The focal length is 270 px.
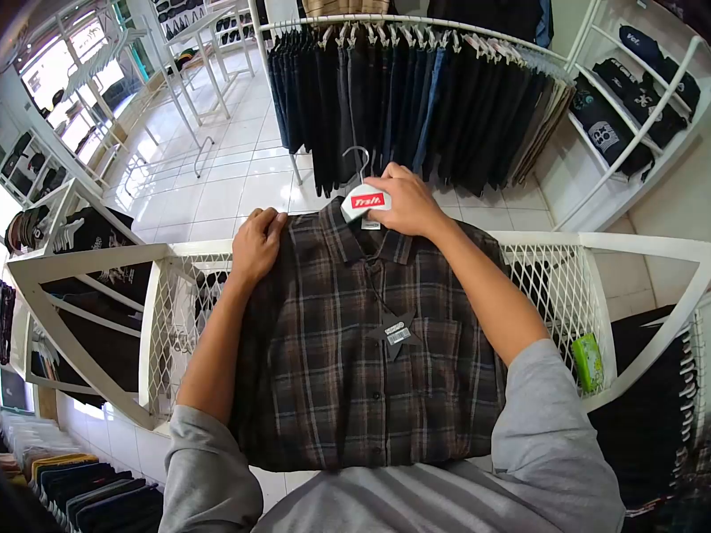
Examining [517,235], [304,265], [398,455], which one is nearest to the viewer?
[398,455]

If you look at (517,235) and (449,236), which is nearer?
(449,236)

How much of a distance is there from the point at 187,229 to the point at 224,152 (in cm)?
75.8

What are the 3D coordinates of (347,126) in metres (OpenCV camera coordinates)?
(-0.045, -0.676, 1.205)

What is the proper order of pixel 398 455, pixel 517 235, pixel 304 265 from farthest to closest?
pixel 517 235 → pixel 304 265 → pixel 398 455

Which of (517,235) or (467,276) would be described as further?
(517,235)

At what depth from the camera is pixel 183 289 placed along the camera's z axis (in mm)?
456

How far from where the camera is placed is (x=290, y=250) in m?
0.438

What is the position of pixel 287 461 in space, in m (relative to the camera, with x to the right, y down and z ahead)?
(-0.107, 0.294, 0.327)

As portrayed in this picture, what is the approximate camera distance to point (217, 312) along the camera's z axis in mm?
343

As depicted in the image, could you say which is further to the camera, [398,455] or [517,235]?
[517,235]

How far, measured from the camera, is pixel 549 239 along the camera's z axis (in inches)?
18.84

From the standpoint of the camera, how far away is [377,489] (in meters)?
0.253

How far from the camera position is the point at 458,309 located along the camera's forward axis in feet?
1.376

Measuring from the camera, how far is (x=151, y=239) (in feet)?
5.609

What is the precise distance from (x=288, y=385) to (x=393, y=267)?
25.4 cm

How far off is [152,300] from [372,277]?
44.8cm

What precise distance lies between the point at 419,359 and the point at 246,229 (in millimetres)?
334

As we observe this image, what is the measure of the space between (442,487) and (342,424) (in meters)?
0.176

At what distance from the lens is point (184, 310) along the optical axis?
0.442 metres

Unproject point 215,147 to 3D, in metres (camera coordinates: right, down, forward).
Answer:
(-1.254, -1.051, 2.035)

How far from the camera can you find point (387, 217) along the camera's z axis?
1.350 ft

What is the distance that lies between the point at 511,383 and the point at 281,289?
363mm
